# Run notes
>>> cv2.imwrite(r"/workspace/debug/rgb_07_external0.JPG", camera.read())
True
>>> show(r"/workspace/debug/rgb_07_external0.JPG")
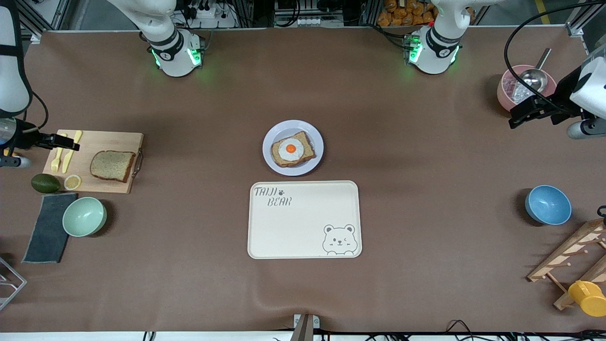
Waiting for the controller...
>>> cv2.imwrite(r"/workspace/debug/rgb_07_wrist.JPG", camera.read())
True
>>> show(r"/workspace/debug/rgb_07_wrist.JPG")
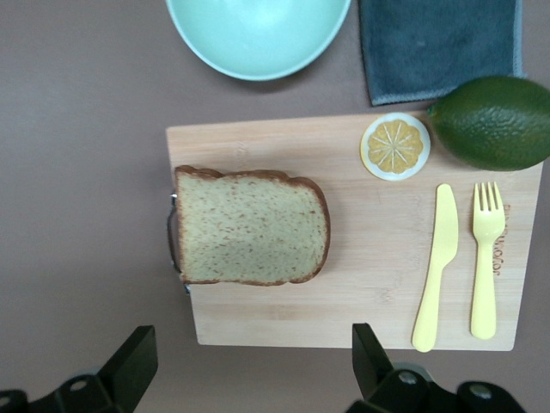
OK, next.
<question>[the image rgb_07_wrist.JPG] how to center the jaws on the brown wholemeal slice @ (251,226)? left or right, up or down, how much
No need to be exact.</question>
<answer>left 0 inches, up 1 inch</answer>
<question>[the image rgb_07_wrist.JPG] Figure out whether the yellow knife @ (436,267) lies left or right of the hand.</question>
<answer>right</answer>
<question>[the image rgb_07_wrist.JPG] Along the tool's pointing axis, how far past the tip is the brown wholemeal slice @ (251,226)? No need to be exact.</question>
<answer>approximately 6 inches</answer>
